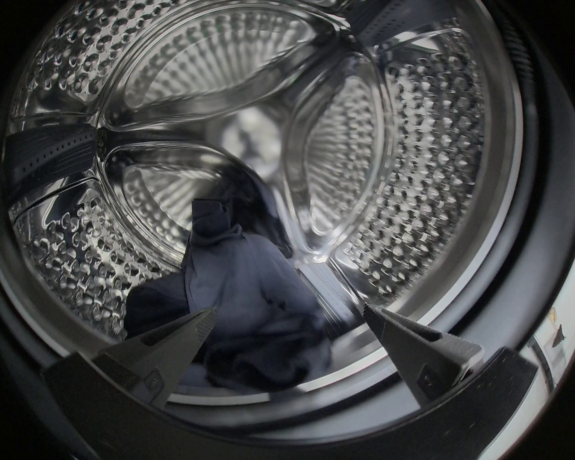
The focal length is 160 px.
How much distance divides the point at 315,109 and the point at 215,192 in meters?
0.19

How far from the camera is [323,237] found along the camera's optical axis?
29.8 centimetres

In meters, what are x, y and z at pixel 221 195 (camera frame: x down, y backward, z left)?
(-0.050, -0.223, 0.100)

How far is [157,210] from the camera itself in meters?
0.21

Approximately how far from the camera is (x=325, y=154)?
0.22m

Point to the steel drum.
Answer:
(418,150)

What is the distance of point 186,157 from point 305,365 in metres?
0.27

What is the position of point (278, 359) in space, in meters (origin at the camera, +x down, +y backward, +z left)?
(0.103, -0.100, 0.007)

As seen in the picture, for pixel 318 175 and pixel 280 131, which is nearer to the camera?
pixel 280 131

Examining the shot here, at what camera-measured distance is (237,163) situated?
19.6cm

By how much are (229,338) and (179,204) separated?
0.687ft

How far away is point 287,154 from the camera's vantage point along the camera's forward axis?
197mm

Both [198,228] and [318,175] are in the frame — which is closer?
[198,228]

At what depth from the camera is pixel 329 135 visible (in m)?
0.20

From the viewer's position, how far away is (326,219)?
285 mm

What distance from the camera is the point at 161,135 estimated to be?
15.2cm

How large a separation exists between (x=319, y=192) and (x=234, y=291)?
191 mm

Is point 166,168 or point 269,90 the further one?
point 166,168
